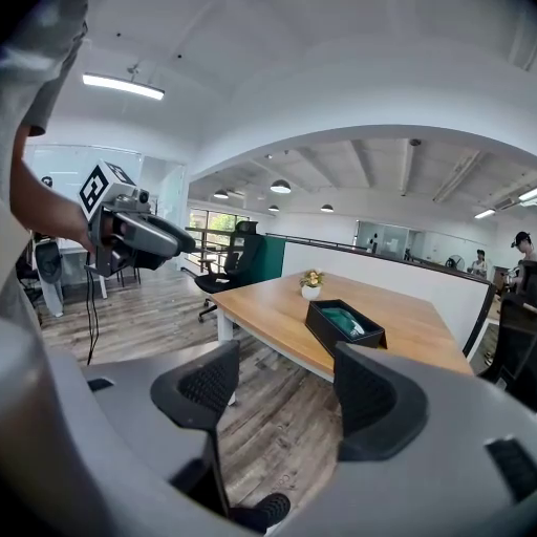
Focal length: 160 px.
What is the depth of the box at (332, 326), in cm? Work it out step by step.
Physical span ≈ 18.4 cm
Endpoints: (310, 330), (371, 321)
Apparent span = √((371 - 310)² + (330 - 321)²) = 62 px
Depth = focal length × physical span / apparent span = 160 × 18.4 / 62 = 47.5 cm
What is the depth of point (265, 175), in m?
5.659
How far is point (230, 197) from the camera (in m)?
5.614
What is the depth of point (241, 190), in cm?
576.5
